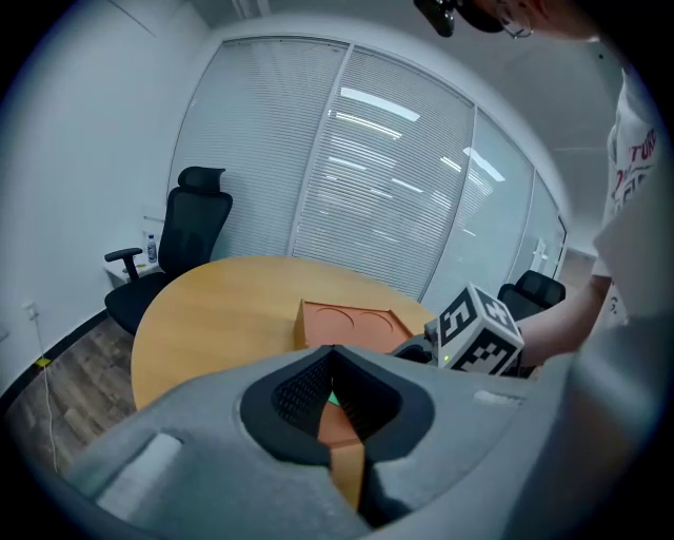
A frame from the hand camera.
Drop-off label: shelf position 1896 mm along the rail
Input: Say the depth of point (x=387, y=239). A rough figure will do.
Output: 105 cm or so.
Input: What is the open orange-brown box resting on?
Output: A wooden table
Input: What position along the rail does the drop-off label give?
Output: 1896 mm
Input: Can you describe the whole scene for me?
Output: A room with white walls and glass partitions with blinds has a rounded wooden table with an open orange-brown box on it. Black office chairs stand nearby, and a person in a white top with printed lettering reaches in from the right. A dark gripper fills the foreground, near a cube with black-and-white marker patterns.
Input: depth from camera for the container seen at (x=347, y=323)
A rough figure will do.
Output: 33 cm or so.
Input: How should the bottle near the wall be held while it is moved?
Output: Upright, with a gentle grip
